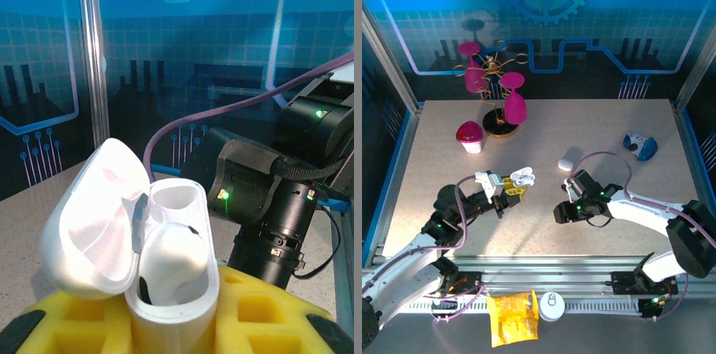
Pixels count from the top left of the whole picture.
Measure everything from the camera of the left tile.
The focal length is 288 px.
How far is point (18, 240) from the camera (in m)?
0.54
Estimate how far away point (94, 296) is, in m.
0.06
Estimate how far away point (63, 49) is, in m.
0.76
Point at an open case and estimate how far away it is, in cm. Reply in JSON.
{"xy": [172, 319], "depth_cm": 6.1}
